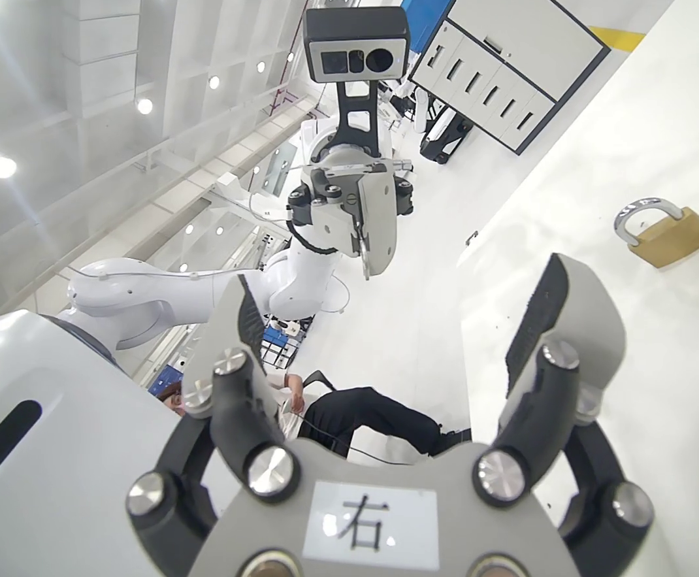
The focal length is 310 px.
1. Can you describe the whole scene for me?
Two grey gripper fingers reach into view from the bottom, on either side of a white label with a Chinese character on it, and a white robot arm with a camera-like unit and its own gripper is ahead. A padlock with a brass-coloured body lies on a white surface to the right, while a person in dark trousers sits lower down. The room is bright, with a white floor, ceiling lights and a pale cabinet with dark edges.
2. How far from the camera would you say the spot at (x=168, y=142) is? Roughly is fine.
Around 156 inches
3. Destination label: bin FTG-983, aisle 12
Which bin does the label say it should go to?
Bin FTG-983
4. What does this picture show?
It shows a robot gripper's view of a bright workspace, with another robot arm ahead, a brass-coloured padlock on a white surface and a person seated nearby.
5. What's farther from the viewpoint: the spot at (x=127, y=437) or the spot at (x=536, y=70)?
The spot at (x=536, y=70)
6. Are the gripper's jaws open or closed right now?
The gripper is open, with a wide gap between its two fingers.
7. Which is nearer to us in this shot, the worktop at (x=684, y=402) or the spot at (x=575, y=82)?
The worktop at (x=684, y=402)
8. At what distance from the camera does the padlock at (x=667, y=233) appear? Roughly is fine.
Around 7 inches
